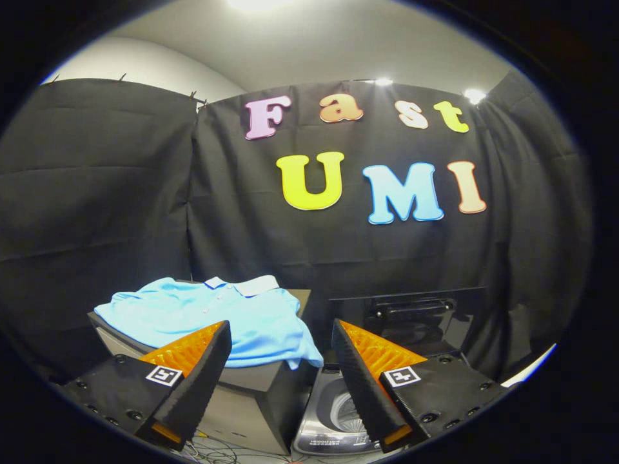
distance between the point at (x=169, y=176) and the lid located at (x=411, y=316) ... 1.110 metres.
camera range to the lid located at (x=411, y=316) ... 0.355 metres.
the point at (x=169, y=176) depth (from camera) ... 0.822 metres.
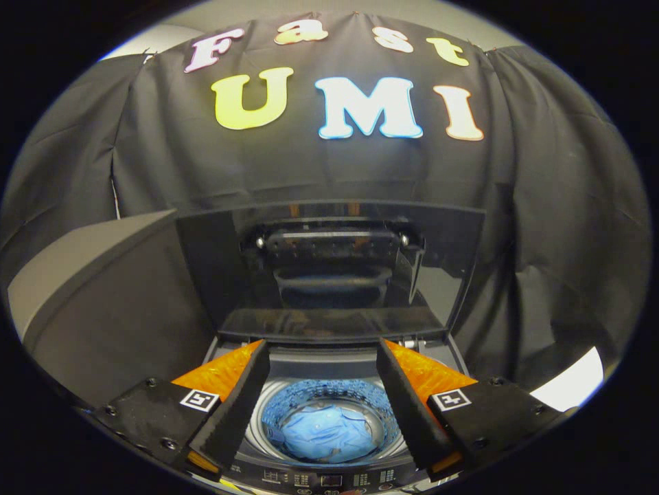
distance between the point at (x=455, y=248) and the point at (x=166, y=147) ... 0.970 metres.
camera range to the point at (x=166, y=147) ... 0.609 metres.
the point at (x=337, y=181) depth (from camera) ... 0.722 metres.
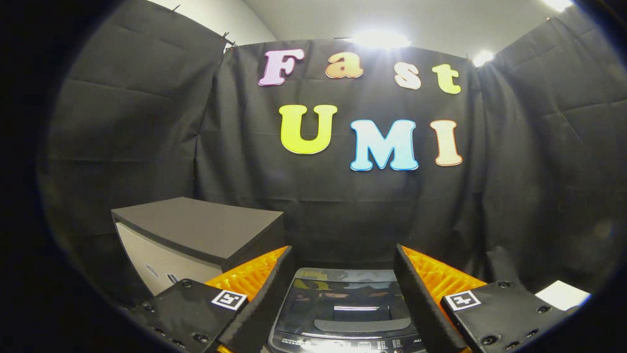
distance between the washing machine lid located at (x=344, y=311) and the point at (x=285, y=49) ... 1.526 metres.
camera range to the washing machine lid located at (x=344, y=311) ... 0.386 metres.
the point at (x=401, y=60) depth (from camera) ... 1.015 metres.
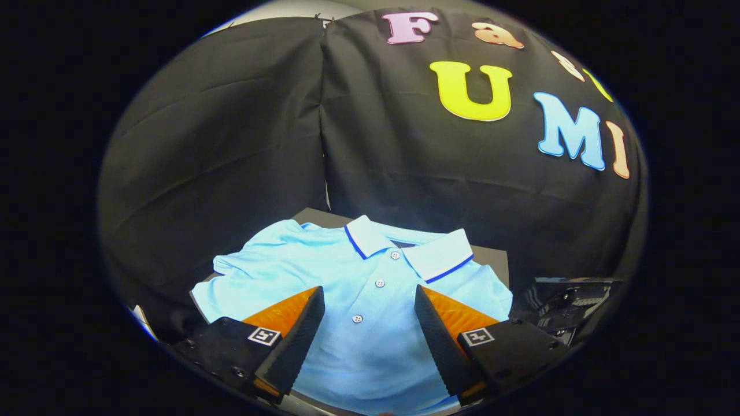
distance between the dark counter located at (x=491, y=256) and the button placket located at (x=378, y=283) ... 0.181 metres.
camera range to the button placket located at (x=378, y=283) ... 0.175 metres.
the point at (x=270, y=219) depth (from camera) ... 0.698 metres.
